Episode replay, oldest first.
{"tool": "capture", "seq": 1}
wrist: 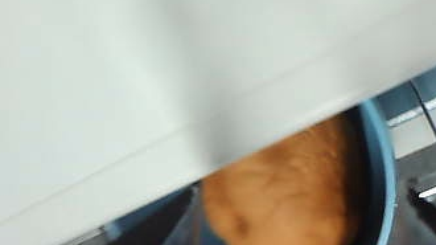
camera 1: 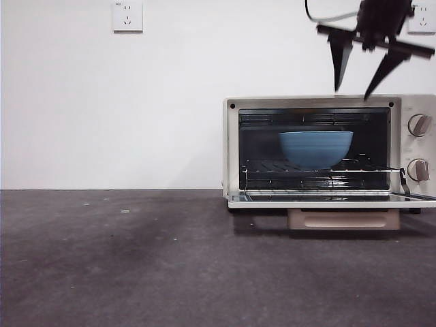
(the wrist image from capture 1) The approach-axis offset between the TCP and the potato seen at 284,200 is 0.070 m.
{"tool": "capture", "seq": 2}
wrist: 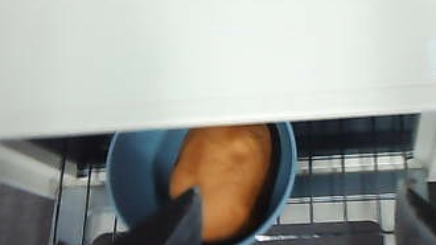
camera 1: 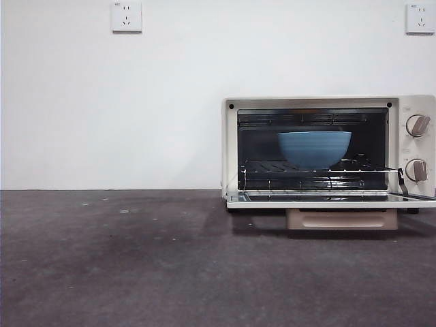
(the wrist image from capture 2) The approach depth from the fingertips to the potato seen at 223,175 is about 0.202 m.
